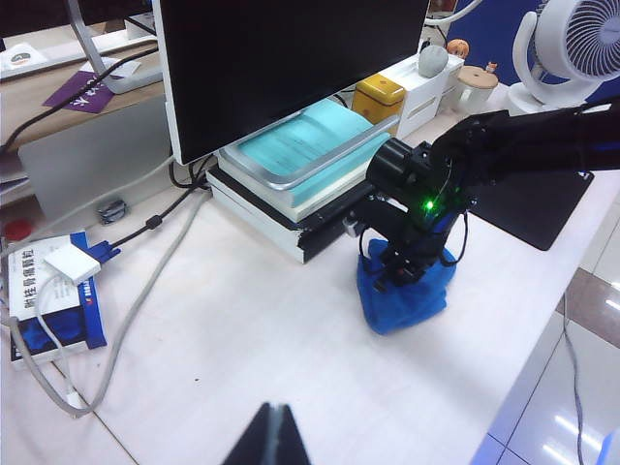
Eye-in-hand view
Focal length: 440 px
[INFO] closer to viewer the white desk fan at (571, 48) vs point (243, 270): Point (243, 270)
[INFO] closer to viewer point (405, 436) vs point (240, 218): Point (405, 436)
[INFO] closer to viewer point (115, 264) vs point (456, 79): Point (115, 264)
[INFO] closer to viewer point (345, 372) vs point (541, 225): Point (345, 372)
